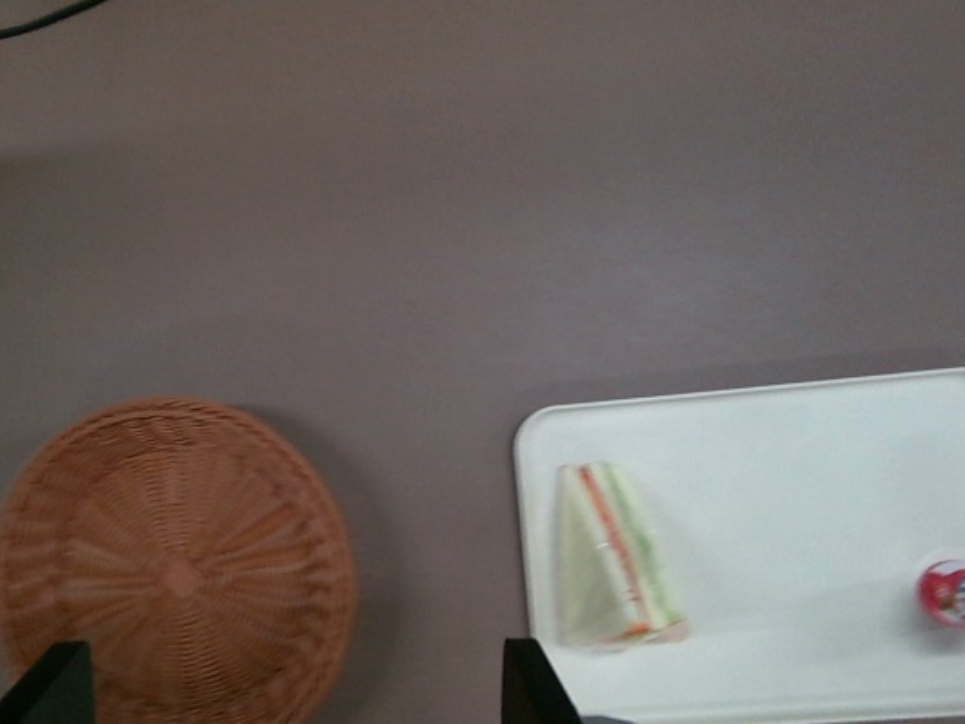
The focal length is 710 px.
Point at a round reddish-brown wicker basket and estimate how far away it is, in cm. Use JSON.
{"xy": [168, 537], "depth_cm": 58.5}
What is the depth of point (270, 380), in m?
0.594
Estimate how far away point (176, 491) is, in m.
0.585
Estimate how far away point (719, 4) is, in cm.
57.4
